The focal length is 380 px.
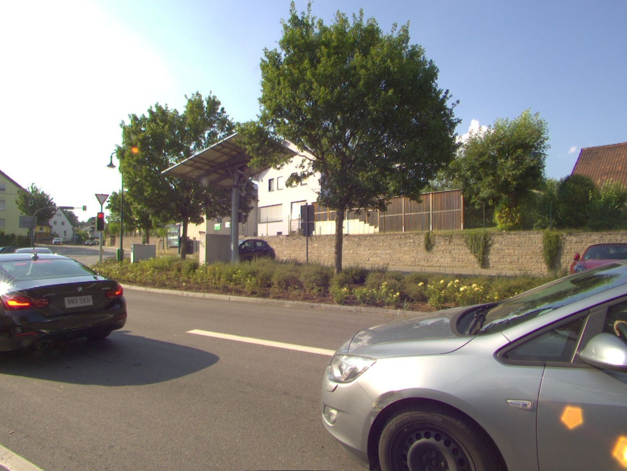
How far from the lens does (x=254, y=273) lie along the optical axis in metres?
11.8

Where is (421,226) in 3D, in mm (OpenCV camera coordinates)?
(7311, -607, 26745)

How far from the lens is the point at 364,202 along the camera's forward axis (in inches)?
497

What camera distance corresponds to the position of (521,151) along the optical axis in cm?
1914

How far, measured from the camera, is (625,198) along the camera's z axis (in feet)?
63.4

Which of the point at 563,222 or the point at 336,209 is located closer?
the point at 336,209

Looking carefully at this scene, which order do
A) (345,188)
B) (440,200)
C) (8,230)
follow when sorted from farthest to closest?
(8,230), (440,200), (345,188)

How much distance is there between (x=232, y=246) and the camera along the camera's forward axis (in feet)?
48.9

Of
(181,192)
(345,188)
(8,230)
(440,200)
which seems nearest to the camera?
(345,188)

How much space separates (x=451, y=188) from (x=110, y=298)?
24.7m

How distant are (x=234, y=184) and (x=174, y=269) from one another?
452 cm

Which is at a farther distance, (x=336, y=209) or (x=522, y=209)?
(x=522, y=209)

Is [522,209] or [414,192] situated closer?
[414,192]

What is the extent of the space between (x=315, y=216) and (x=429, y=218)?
14.4m

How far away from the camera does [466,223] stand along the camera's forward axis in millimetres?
28037

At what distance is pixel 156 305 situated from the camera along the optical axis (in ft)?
31.3

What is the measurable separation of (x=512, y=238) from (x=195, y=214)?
1616 cm

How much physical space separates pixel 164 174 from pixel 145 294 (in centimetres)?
712

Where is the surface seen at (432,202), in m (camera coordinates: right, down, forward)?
(7.88, -2.11, 26.26)

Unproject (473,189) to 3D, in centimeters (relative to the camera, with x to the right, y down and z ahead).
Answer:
(914, -253, 2273)

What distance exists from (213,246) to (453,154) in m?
9.53

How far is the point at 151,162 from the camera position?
673 inches

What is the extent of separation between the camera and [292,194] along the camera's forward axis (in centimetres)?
4013
